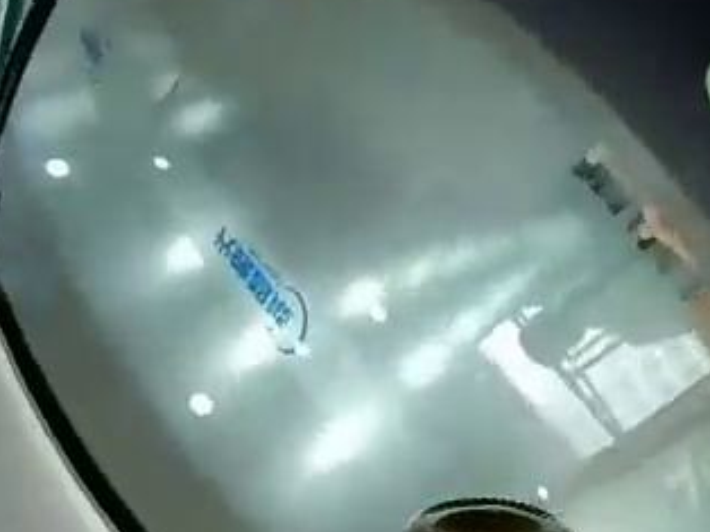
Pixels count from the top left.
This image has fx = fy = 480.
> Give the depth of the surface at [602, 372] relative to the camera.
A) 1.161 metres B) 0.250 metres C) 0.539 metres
C) 0.539 metres
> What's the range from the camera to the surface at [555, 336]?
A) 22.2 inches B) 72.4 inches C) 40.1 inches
A) 22.2 inches
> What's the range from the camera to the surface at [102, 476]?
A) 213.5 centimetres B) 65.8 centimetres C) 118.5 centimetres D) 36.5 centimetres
C) 118.5 centimetres
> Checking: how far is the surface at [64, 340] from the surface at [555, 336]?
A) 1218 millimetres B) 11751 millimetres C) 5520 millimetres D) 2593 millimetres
A) 1218 millimetres
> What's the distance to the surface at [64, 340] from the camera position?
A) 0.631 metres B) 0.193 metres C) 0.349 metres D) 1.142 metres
D) 1.142 metres
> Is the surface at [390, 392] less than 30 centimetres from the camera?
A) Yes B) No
B) No
